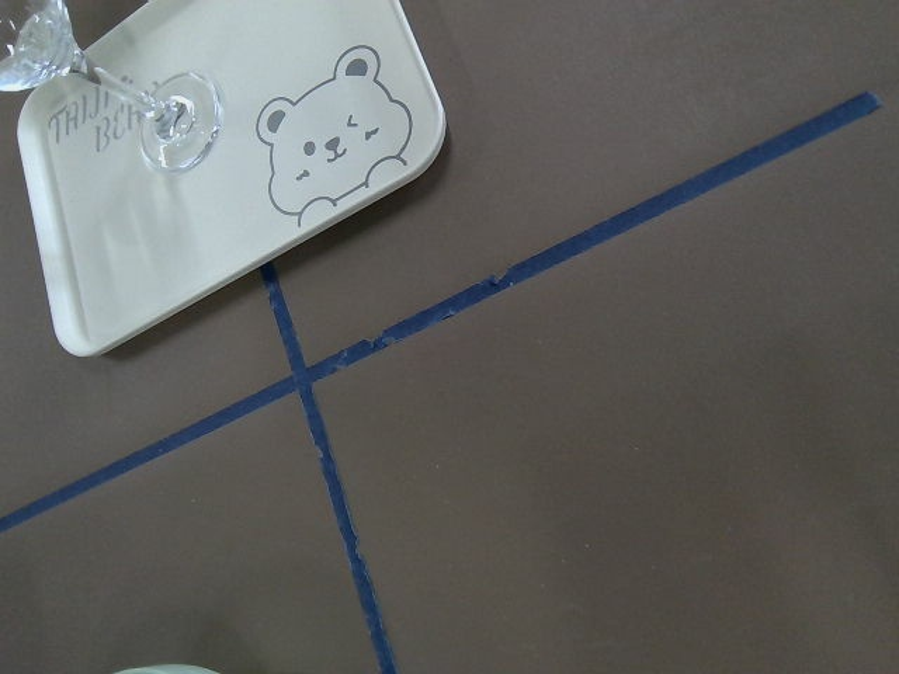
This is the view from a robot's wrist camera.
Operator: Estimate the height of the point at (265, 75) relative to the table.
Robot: Its height is 0.0 cm.
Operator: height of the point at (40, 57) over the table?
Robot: Its height is 11.0 cm.
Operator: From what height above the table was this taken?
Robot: The camera is at 32.8 cm.
